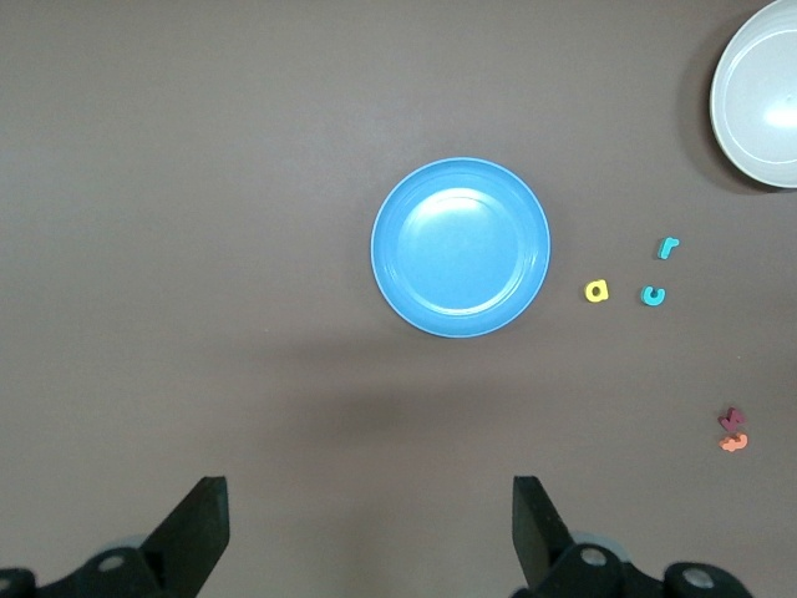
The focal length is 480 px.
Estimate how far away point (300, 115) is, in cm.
53.0
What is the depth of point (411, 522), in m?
0.608
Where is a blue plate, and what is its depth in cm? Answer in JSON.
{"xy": [461, 239], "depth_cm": 54.6}
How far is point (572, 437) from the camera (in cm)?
59.3
